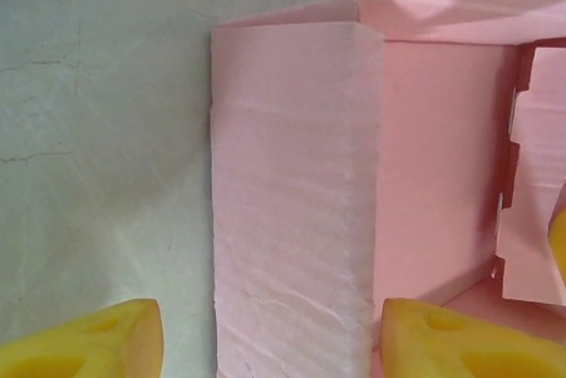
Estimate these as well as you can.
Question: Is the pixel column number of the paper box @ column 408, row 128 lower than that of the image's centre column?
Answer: no

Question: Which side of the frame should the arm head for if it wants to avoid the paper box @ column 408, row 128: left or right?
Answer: left

